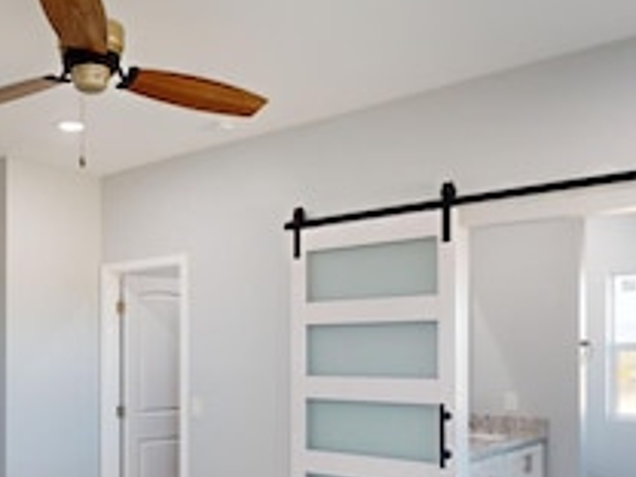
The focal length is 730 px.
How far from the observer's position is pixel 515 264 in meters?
5.67

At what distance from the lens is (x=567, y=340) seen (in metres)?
5.44

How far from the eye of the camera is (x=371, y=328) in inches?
158

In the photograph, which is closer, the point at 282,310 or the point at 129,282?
the point at 282,310

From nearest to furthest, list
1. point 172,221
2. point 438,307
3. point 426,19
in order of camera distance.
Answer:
point 426,19 → point 438,307 → point 172,221

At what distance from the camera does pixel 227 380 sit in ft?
14.8

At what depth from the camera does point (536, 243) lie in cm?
560

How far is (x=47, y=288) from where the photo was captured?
15.7ft

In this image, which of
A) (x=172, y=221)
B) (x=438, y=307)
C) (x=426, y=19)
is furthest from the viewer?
(x=172, y=221)

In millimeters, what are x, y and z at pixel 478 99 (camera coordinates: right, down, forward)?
(690, -621, 3879)

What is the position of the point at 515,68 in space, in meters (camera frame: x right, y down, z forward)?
(0.82, -0.73, 3.78)

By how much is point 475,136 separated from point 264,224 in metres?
1.27

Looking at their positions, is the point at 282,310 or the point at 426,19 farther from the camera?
the point at 282,310

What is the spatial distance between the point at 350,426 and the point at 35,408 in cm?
214

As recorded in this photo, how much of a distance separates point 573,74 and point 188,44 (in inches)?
65.9

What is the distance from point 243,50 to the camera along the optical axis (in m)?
3.32

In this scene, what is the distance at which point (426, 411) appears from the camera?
12.4 feet

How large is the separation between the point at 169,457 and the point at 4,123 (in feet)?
9.38

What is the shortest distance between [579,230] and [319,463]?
8.22 ft

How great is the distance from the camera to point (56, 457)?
465 centimetres

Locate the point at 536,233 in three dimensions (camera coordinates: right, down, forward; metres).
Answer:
(1.41, 0.02, 5.60)

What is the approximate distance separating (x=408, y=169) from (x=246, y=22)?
4.34 feet

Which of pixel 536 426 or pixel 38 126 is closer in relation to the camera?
pixel 38 126
